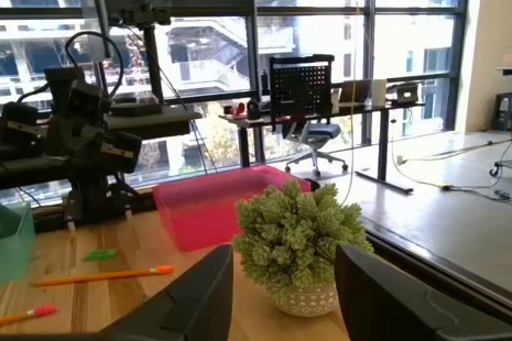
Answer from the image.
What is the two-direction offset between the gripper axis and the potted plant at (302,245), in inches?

Right by 1.3 in and down by 4.1 in

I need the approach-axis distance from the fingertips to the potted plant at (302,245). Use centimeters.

20.5 cm

